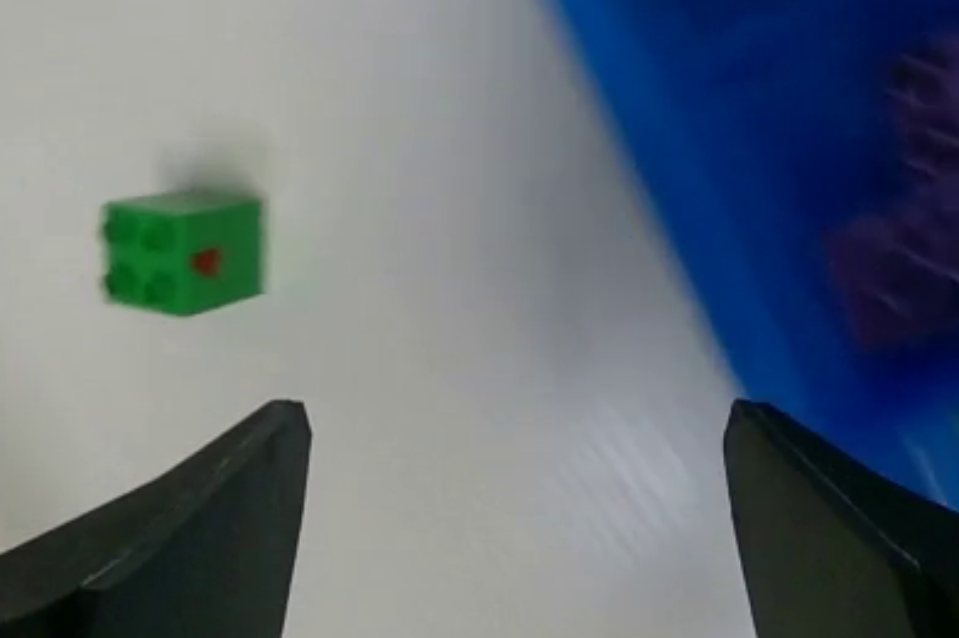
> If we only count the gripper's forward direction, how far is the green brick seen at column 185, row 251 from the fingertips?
11.4 centimetres
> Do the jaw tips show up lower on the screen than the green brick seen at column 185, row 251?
yes
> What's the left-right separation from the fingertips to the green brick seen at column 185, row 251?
left 9.9 centimetres
